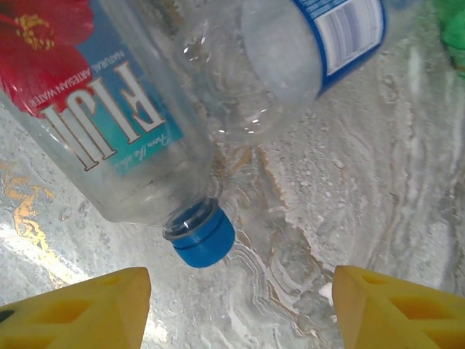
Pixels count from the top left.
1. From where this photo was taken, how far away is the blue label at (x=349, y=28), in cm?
11.9 cm.
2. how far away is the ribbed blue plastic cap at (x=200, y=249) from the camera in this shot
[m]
0.133 m.
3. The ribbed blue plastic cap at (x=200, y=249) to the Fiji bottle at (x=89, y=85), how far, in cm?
8.2 cm.
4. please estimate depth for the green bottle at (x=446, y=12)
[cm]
20.7 cm.
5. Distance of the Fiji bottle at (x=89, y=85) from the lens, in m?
0.093 m.
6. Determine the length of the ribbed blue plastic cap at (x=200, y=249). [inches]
1.1 in.
